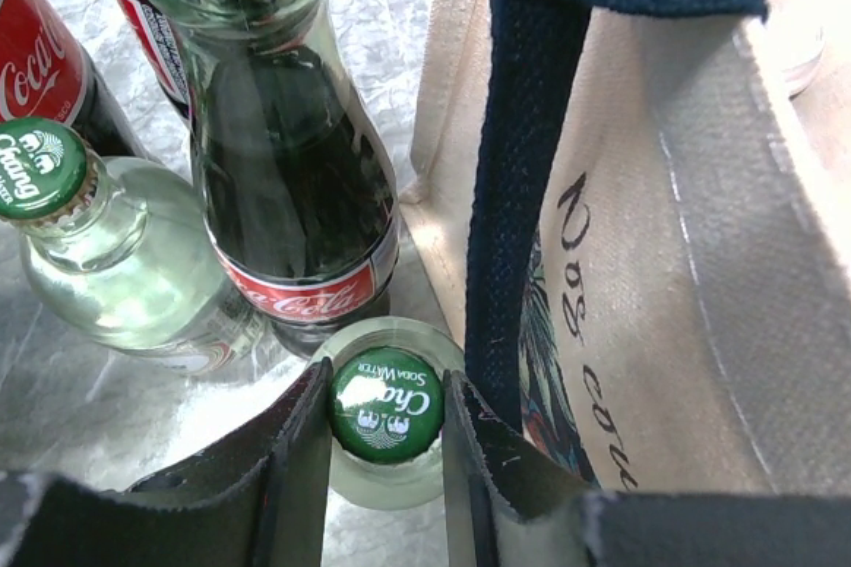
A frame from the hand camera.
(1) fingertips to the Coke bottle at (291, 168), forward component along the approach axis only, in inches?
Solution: Approximately 0.7 inches.
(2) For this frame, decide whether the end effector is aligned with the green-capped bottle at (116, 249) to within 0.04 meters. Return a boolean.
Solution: false
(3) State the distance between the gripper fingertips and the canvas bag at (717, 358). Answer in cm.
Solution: That's about 9.2 centimeters.
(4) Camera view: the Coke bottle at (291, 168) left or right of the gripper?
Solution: Left, no doubt.
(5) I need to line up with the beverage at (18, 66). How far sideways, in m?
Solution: Maybe 0.106 meters left.
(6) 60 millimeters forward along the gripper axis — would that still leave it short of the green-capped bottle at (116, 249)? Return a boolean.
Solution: false
